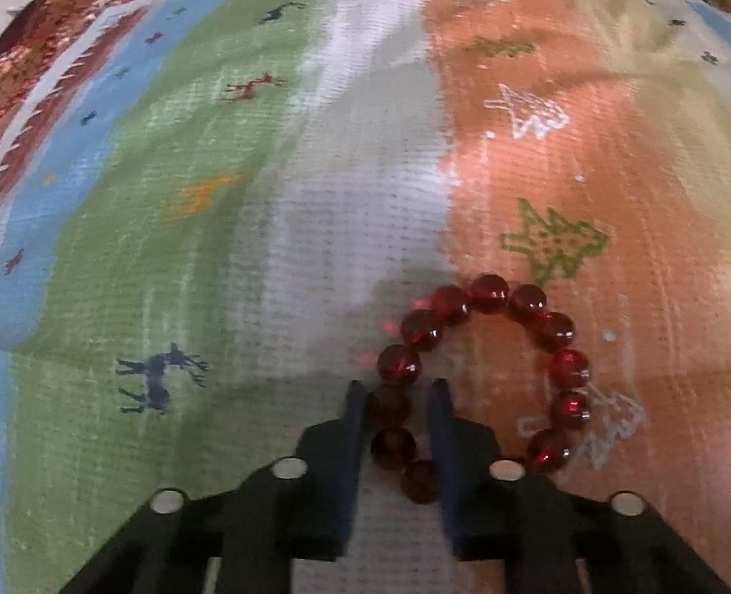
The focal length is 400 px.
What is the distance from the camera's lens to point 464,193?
0.469 feet

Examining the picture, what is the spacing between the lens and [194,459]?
10.9 cm

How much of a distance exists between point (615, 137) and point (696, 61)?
6.65 inches

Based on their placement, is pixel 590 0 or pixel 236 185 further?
pixel 590 0

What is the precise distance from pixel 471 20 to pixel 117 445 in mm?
287

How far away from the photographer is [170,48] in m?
0.240

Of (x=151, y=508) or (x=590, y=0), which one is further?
(x=590, y=0)

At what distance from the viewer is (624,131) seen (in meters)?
0.154

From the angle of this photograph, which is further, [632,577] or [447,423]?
[447,423]

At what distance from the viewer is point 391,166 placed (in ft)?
0.492

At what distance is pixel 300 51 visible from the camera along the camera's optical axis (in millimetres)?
204

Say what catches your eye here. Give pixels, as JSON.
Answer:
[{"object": "red bead bracelet", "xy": [560, 364]}]

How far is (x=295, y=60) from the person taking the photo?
0.659 ft

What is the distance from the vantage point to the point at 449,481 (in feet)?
0.244

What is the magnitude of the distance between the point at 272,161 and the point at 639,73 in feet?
0.739

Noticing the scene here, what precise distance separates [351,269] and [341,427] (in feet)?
0.184

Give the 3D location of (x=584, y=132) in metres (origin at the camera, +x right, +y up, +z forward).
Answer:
(0.100, 0.077, 0.154)

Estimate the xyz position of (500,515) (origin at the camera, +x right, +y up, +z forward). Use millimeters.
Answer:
(25, -41, 65)
